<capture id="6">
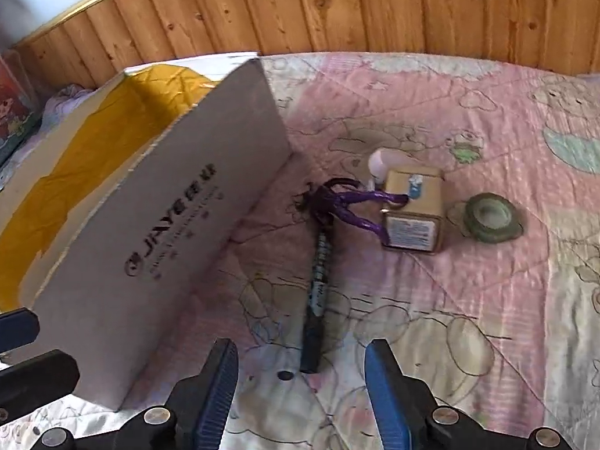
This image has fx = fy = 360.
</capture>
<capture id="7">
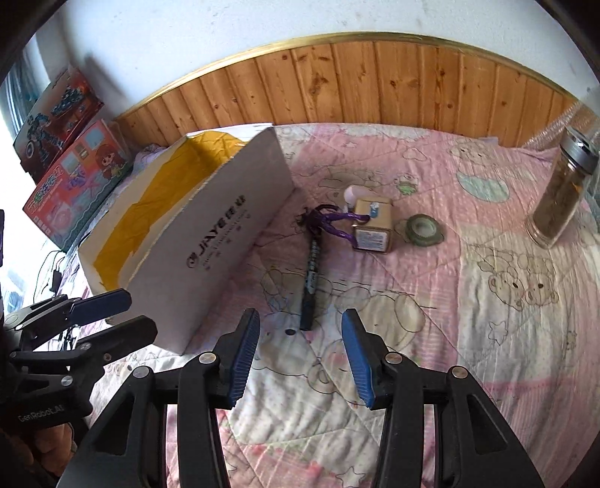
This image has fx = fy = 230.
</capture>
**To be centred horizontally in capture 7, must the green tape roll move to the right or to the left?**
left

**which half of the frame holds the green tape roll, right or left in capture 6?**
right

